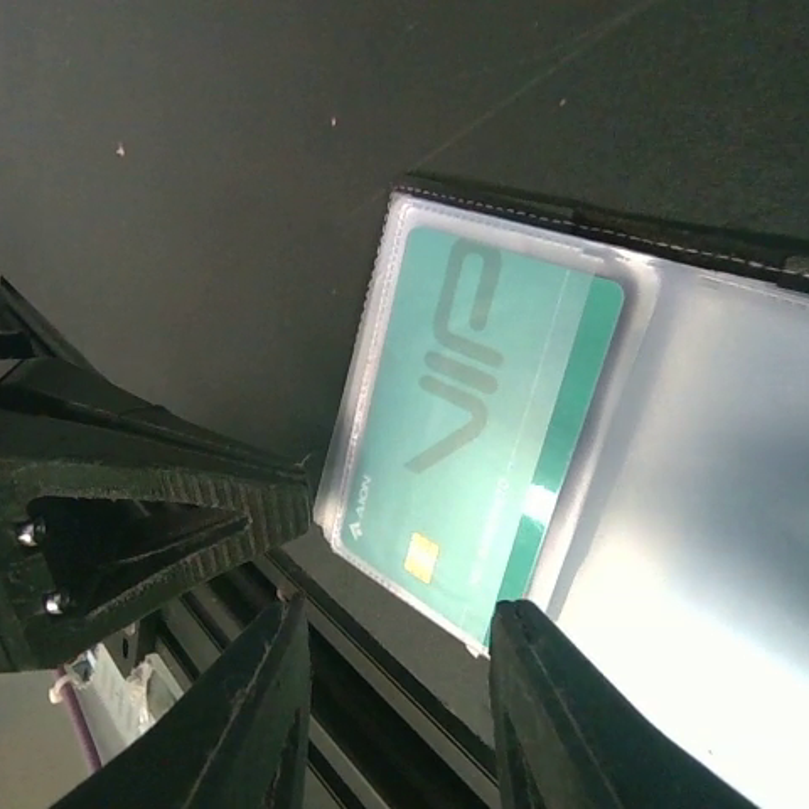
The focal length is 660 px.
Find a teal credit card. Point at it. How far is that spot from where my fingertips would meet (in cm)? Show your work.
Where the fingertips would meet: at (399, 636), depth ≈ 9.6 cm
Teal credit card: at (498, 337), depth ≈ 14.0 cm
Forward = object depth - fingertip depth = 14.0 - 9.6 = 4.4 cm
Right of the fingertips ≈ 2.2 cm
Down from the fingertips ≈ -4.8 cm
Total distance = sqrt(forward^2 + right^2 + down^2) = sqrt(4.4^2 + 2.2^2 + (-4.8)^2) = 6.9 cm
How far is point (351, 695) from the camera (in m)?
0.201
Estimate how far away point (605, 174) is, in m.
0.132
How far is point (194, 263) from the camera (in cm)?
25.8
